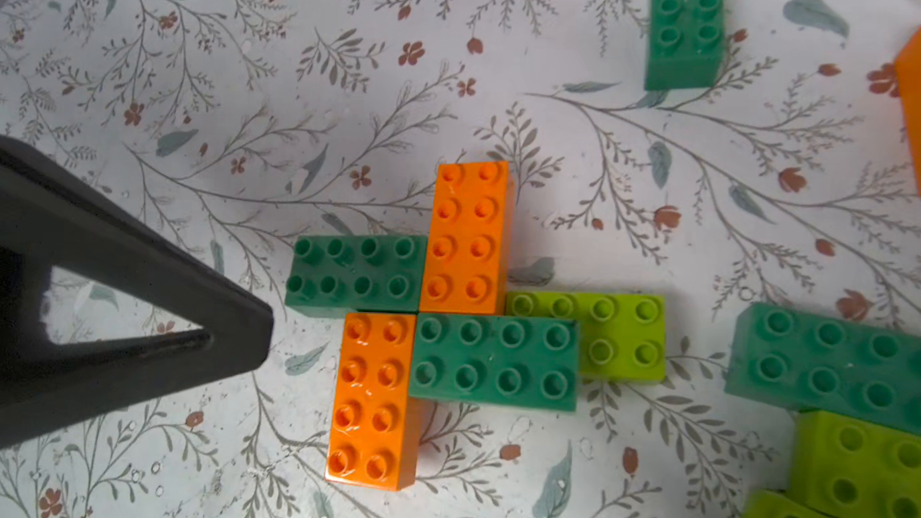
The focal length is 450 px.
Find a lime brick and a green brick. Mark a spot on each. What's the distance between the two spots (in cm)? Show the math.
Lime brick: pixel (620, 320), depth ≈ 18.0 cm
Green brick: pixel (807, 363), depth ≈ 16.1 cm
Difference across the image ≈ 6.3 cm
Depth difference = 18.0 − 16.1 = 1.9 cm
Distance = √(difference across the image² + depth difference²) = √(6.3² + 1.9²) = 6.6 cm
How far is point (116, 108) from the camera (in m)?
0.33
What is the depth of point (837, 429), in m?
0.15
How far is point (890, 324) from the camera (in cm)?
17.5
